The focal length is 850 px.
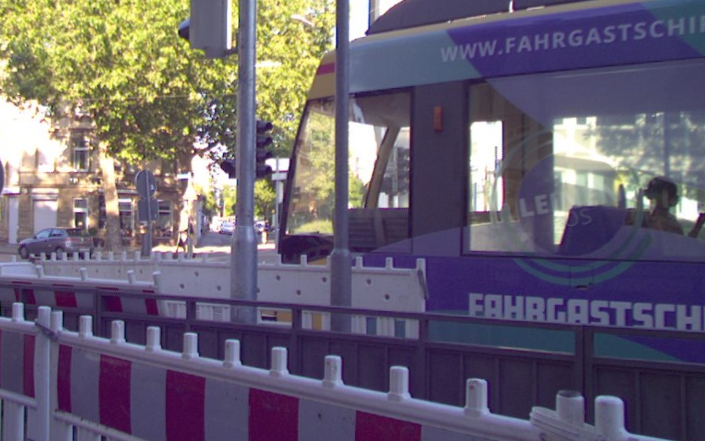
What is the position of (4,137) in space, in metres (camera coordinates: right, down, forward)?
(-22.30, -5.15, 51.31)

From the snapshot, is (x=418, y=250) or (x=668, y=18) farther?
(x=418, y=250)

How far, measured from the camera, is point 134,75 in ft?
112

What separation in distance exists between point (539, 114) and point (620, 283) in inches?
47.4

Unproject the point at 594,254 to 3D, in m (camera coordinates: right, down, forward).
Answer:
(1.53, 0.22, 5.91)

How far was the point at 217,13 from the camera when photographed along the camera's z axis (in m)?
4.82

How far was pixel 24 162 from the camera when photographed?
166 ft

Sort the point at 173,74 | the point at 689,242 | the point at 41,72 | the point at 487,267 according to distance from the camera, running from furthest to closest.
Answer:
the point at 173,74
the point at 41,72
the point at 487,267
the point at 689,242

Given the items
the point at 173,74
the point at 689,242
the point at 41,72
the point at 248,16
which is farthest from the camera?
the point at 173,74

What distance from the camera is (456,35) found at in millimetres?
6470

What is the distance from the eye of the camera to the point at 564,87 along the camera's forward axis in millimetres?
6117

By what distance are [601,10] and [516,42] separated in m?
0.57

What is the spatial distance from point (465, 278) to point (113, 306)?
8.51 feet

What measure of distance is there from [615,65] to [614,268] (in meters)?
1.29

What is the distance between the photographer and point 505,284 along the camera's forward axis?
6239 mm

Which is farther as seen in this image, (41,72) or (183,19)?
(41,72)

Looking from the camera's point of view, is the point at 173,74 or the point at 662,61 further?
the point at 173,74

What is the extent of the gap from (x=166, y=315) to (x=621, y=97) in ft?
10.8

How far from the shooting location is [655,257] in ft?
19.2

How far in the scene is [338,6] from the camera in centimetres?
447

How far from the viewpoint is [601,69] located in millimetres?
6020

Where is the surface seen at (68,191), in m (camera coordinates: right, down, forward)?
(-17.76, -1.75, 50.76)

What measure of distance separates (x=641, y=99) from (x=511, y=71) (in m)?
0.86
